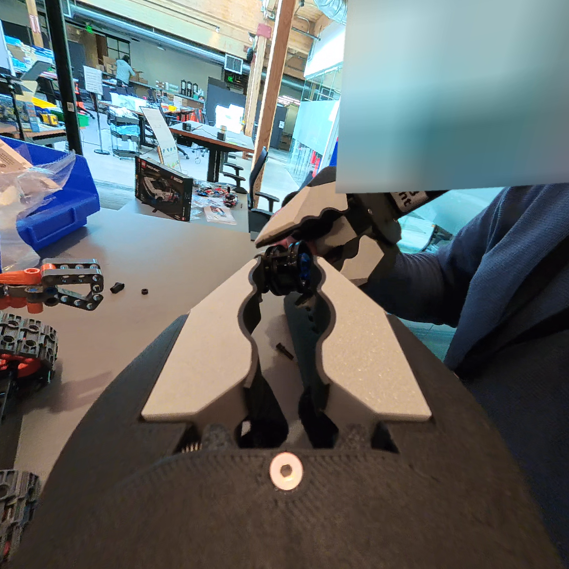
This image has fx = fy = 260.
Q: depth of the surface at (459,473)
A. 1.2 cm B. 2.5 cm C. 5.1 cm
A: C. 5.1 cm
Q: depth of the surface at (392,327)
A. 30.2 cm B. 16.2 cm C. 8.7 cm
A: C. 8.7 cm
Q: depth of the surface at (171,332)
A. 18.6 cm B. 8.6 cm C. 12.7 cm D. 5.9 cm
A: B. 8.6 cm
Q: depth of the surface at (146,139)
A. 2013.9 cm B. 4055.5 cm C. 496.6 cm D. 1000.0 cm
A: C. 496.6 cm
Q: depth of the surface at (418,412)
A. 6.2 cm B. 3.6 cm C. 2.1 cm
A: A. 6.2 cm
Q: depth of the surface at (208,276)
A. 39.9 cm B. 57.6 cm C. 27.7 cm
A: A. 39.9 cm
